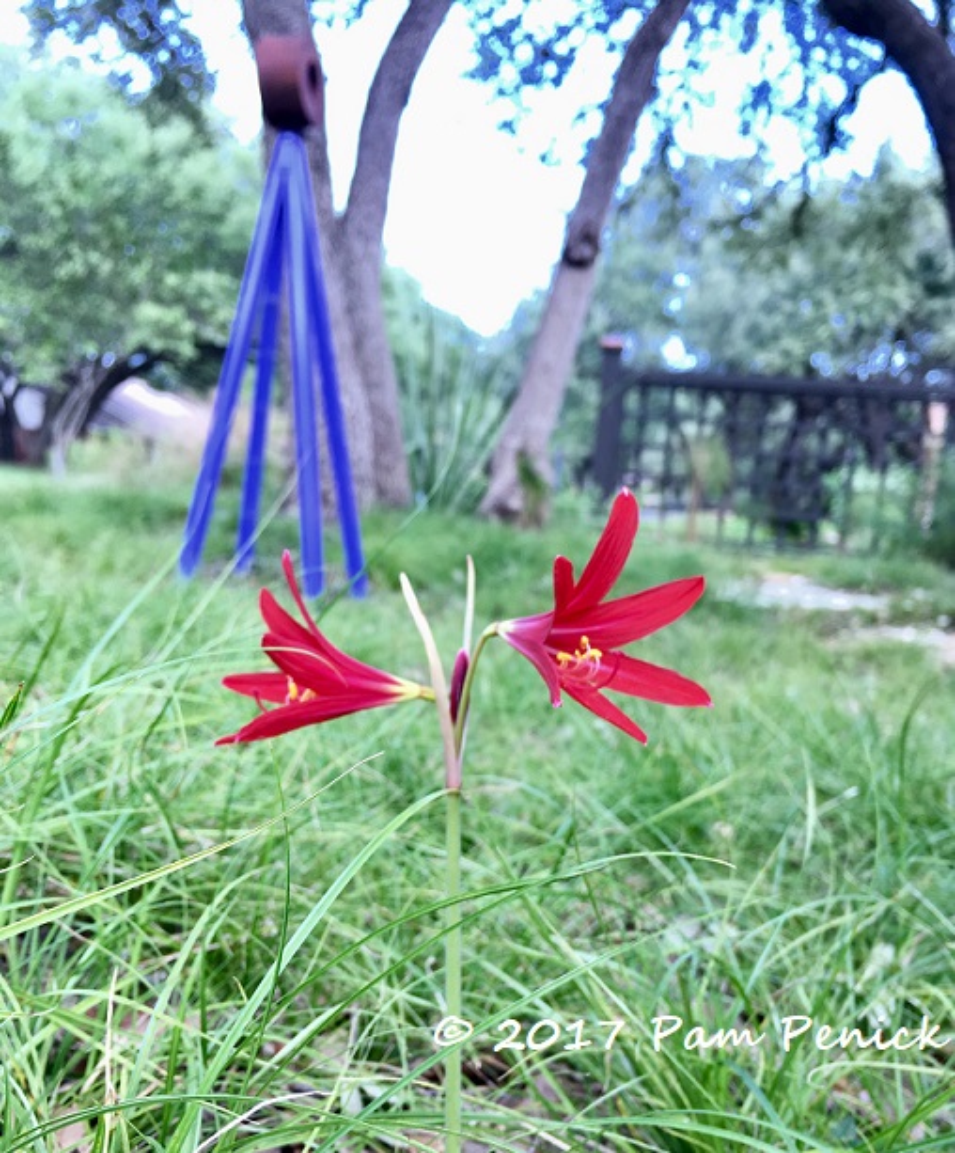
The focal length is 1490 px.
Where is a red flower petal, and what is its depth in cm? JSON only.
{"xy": [299, 717], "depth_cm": 43.9}
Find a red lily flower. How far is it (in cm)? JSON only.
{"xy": [606, 629], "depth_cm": 44.0}
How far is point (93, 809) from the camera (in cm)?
62.1
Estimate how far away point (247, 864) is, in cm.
61.2
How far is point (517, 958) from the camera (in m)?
0.593
